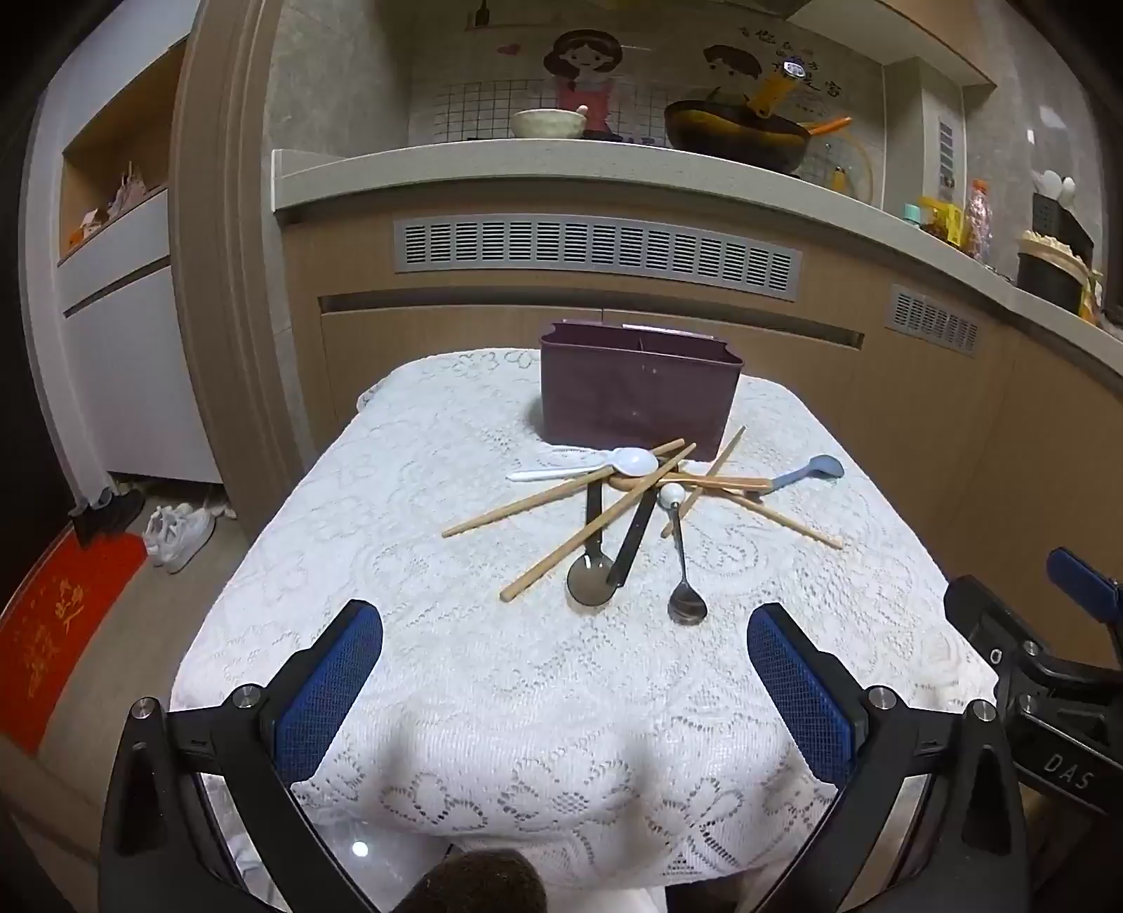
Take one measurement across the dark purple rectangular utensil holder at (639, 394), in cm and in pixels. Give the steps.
Physical span ≈ 18.1 cm
Edges: (540, 380), (733, 399)
Apparent span = √((733 − 540)² + (399 − 380)²) = 194 px
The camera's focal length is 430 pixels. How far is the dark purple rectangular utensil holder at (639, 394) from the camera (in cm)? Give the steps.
Depth = focal length × physical span ÷ apparent span = 430 × 18.1 ÷ 194 = 40.1 cm
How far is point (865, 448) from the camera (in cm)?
67.3
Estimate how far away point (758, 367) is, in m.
0.608
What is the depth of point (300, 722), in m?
0.062
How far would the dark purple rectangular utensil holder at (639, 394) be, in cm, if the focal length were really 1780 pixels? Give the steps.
Depth = focal length × physical span ÷ apparent span = 1780 × 18.1 ÷ 194 = 166.1 cm
